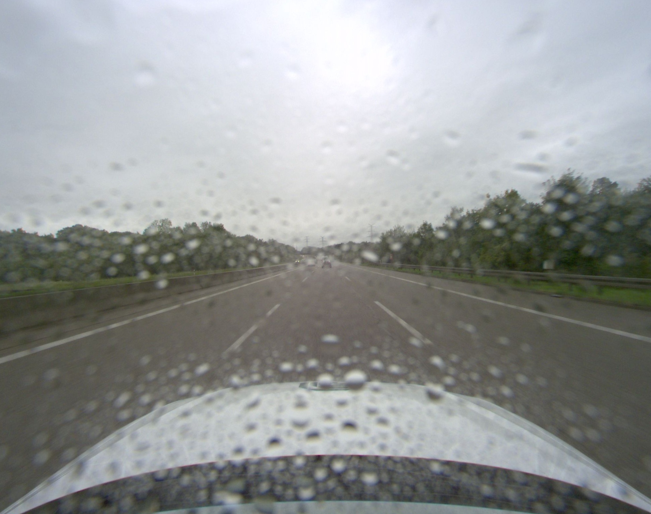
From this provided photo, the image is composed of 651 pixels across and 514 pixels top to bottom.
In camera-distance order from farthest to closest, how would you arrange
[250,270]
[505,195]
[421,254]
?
[421,254]
[250,270]
[505,195]

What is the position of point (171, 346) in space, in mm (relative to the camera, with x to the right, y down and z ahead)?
(-2819, 1618, 5863)

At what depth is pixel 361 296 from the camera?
1362 cm

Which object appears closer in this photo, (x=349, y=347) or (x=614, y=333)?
(x=349, y=347)

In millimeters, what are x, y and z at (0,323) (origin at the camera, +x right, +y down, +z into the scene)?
(-7435, 1503, 7266)

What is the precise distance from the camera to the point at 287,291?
54.0ft

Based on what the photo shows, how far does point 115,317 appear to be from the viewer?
9.33 metres

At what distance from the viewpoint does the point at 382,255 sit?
7245 cm

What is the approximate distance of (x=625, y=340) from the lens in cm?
580

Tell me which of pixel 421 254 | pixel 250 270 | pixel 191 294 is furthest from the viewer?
pixel 421 254

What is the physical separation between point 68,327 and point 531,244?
2471 cm

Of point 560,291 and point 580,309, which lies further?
point 560,291

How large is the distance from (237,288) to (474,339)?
14.9 m

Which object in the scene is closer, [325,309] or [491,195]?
[325,309]

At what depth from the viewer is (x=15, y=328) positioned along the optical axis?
751cm

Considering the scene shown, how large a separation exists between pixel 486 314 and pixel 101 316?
36.3 ft

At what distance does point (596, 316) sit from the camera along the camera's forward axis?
320 inches

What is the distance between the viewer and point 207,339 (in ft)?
20.9

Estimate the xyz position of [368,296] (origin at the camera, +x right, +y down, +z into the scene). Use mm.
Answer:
(1788, 1647, 13515)

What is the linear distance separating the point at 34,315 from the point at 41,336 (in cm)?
189

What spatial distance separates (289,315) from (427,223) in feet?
144

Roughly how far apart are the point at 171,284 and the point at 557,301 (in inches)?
633

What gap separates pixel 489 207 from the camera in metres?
28.5
